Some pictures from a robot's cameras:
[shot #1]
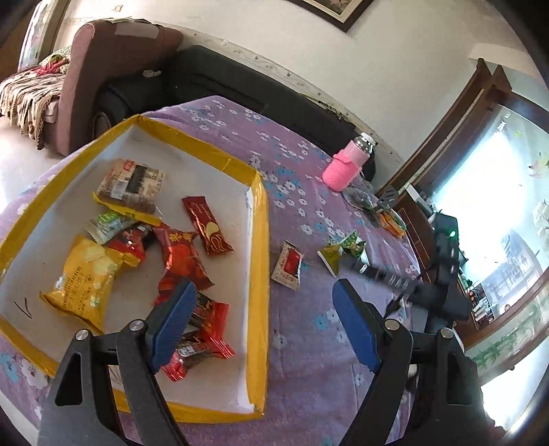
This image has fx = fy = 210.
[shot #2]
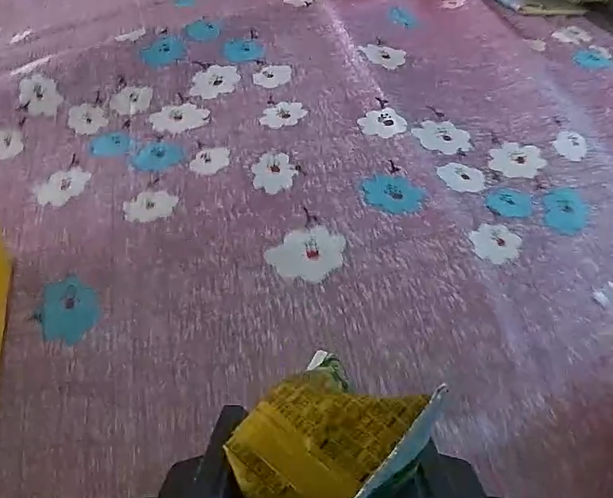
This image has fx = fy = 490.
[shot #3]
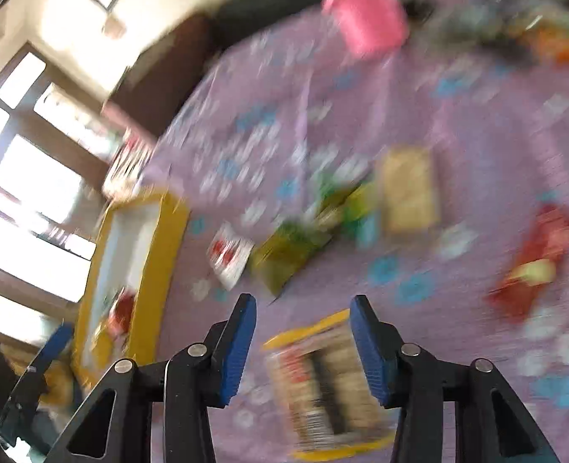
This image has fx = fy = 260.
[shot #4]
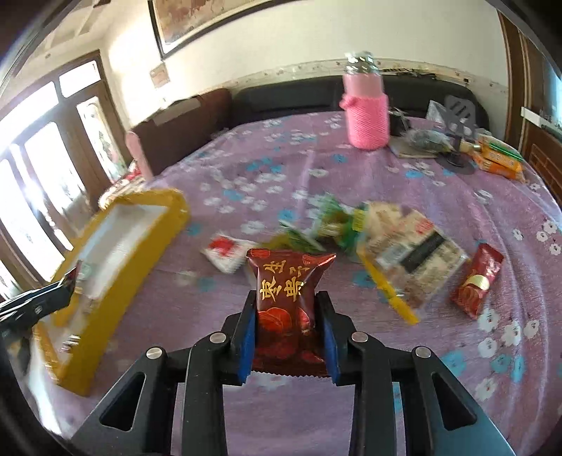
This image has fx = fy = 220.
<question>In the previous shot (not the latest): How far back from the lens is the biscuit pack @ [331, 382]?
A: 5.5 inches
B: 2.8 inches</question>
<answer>A</answer>
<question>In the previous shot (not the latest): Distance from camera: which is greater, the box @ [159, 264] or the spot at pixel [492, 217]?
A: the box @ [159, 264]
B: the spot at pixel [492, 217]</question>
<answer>A</answer>
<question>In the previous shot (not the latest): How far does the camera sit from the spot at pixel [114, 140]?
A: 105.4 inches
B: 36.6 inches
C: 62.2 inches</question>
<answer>A</answer>
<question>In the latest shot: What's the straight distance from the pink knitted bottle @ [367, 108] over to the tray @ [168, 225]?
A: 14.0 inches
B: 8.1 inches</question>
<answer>A</answer>
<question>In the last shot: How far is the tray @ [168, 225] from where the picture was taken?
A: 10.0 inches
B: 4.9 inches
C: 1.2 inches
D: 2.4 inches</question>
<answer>A</answer>
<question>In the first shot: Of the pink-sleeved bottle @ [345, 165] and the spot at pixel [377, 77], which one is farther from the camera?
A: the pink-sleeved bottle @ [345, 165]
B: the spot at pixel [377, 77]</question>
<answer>B</answer>
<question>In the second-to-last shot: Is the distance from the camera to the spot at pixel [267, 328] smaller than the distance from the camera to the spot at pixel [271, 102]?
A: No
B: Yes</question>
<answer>B</answer>
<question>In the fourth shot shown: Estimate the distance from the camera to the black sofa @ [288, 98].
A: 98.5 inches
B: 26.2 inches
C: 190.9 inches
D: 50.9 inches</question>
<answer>D</answer>
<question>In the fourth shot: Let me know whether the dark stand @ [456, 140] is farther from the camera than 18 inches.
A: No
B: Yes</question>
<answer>A</answer>
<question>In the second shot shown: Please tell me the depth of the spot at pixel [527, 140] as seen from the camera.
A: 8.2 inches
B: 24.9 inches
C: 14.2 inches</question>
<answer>A</answer>
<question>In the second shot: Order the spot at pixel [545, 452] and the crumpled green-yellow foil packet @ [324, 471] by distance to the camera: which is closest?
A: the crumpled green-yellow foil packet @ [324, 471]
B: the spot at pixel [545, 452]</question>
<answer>A</answer>
